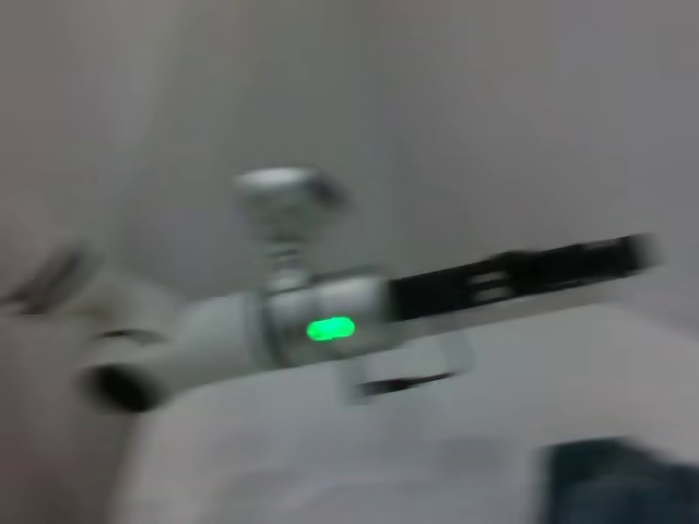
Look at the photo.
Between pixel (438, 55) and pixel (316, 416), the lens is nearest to pixel (316, 416).
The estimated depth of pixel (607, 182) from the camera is 77.8 cm.
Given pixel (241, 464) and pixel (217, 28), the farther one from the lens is pixel (217, 28).
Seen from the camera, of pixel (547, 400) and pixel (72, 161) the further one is pixel (72, 161).
